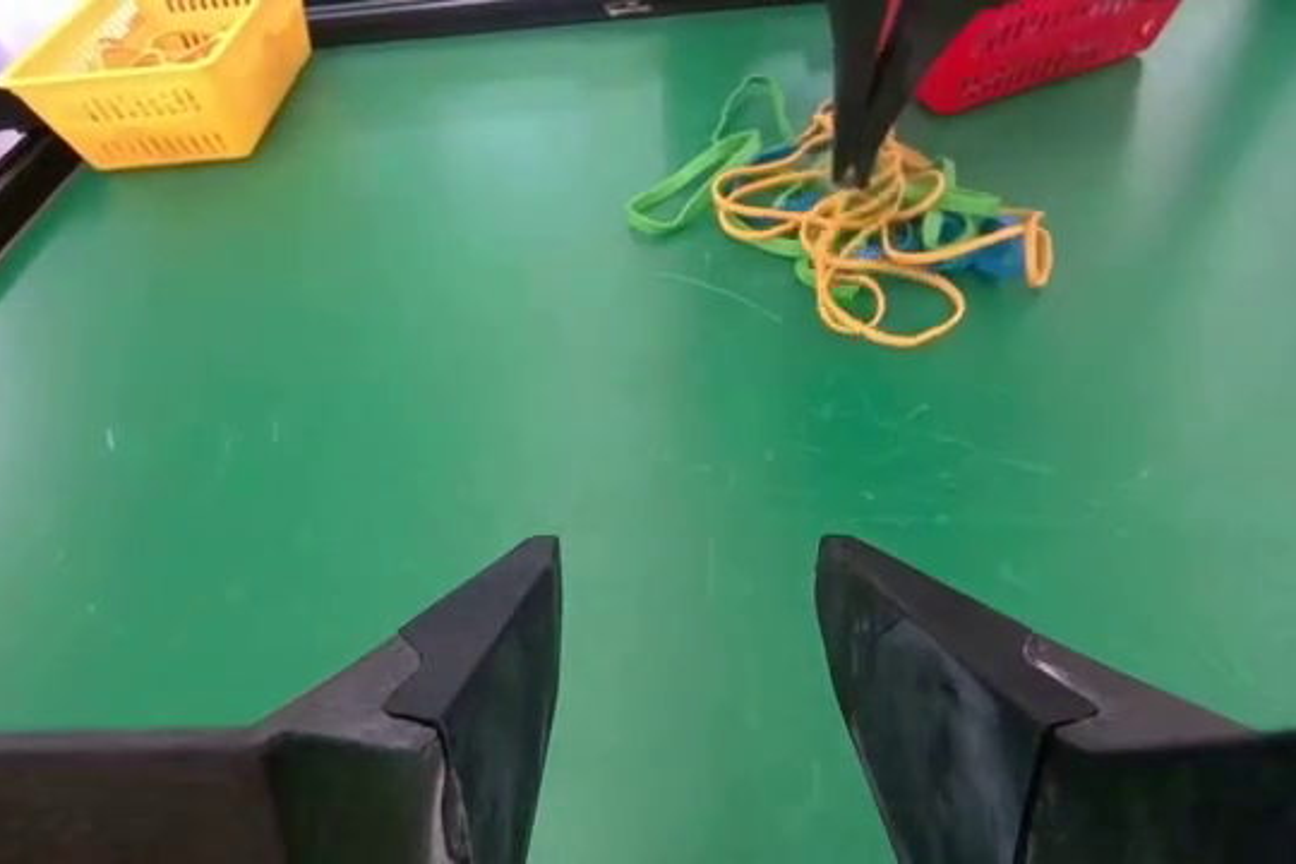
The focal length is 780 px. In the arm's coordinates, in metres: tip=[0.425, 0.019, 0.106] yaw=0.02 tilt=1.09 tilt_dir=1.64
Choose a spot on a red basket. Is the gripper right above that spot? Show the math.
Red basket: at (1038, 39)
Going straight down, the gripper lands at: (702, 816)
Gap right in the image ≈ 0.178 m
Gap up in the image ≈ 0.313 m
Image right, in the arm's axes = (cos(yaw), sin(yaw)) = (cos(0.02), sin(0.02)) = (1.000, 0.020)
Image up, in the arm's axes = (-sin(yaw), cos(yaw)) = (-0.020, 1.000)
Move = gap right * image right + gap up * image up = 0.178 * (1.000, 0.020) + 0.313 * (-0.020, 1.000) = (0.172, 0.317) m
Goal = tip + move = (0.425, 0.019) + (0.172, 0.317) = (0.597, 0.336) m
Length of the move = sqrt(0.172^2 + 0.317^2) = 0.361 m
Lined up (within 0.02 m)? 0.361 >= 0.02, so no
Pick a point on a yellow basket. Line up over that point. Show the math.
Yellow basket: at (159, 80)
Going straight down, the gripper lands at: (702, 816)
Gap right in the image ≈ -0.234 m
Gap up in the image ≈ 0.317 m
Image right, in the arm's axes = (cos(yaw), sin(yaw)) = (cos(0.02), sin(0.02)) = (1.000, 0.020)
Image up, in the arm's axes = (-sin(yaw), cos(yaw)) = (-0.020, 1.000)
Move = gap right * image right + gap up * image up = -0.234 * (1.000, 0.020) + 0.317 * (-0.020, 1.000) = (-0.240, 0.312) m
Goal = tip + move = (0.425, 0.019) + (-0.240, 0.312) = (0.185, 0.331) m
Length of the move = sqrt((-0.240)^2 + 0.312^2) = 0.394 m
Lined up already (within 0.02 m)? 0.394 >= 0.02, so no
